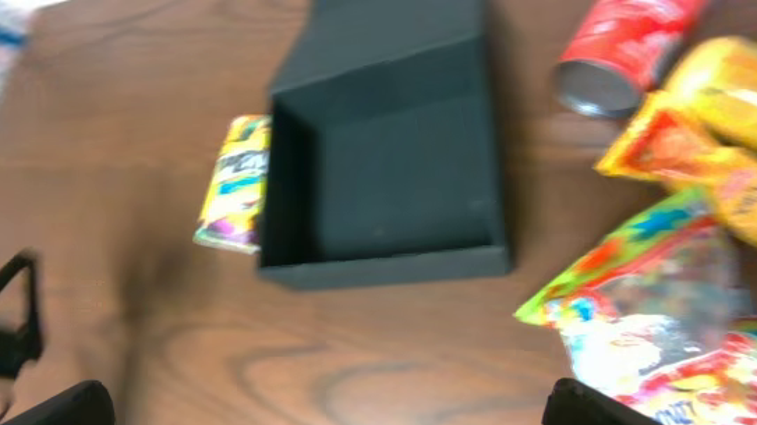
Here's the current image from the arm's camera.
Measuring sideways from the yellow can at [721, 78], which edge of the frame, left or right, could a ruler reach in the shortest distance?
Right.
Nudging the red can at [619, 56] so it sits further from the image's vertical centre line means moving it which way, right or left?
Right.
